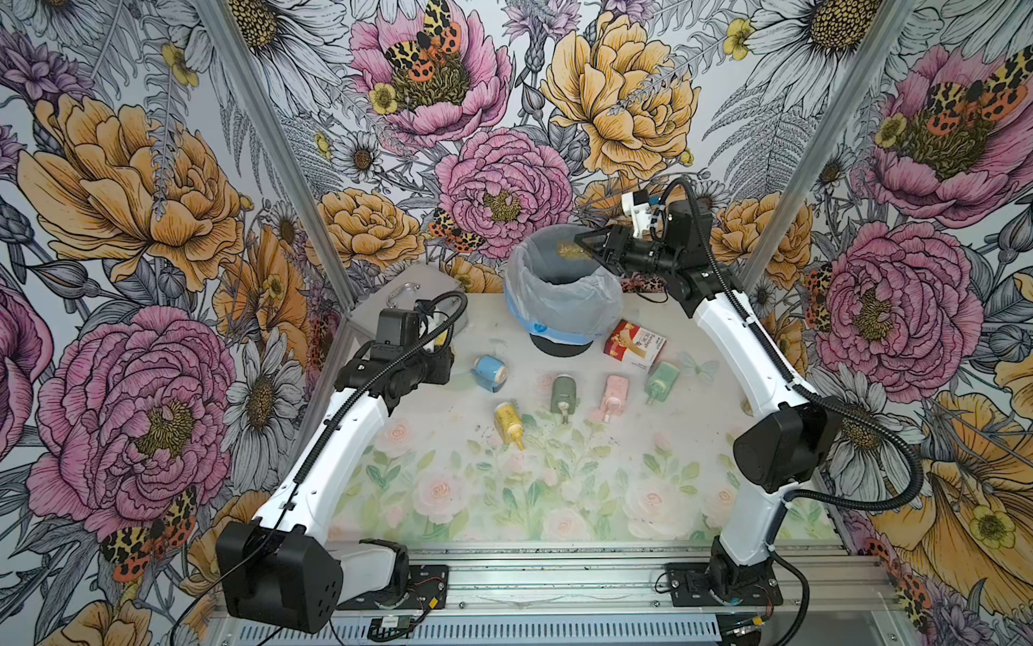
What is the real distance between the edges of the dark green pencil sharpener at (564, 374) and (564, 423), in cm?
11.6
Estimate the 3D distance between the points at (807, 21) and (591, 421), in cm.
89.7
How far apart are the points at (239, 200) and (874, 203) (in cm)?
124.1
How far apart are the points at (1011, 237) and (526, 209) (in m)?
0.852
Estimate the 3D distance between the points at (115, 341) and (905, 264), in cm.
125.6
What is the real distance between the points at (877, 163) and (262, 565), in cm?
117.0
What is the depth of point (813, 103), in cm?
86.6
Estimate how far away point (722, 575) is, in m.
0.664
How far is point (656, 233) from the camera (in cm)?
70.9
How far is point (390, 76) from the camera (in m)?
0.824
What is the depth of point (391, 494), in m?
0.867
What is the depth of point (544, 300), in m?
0.911
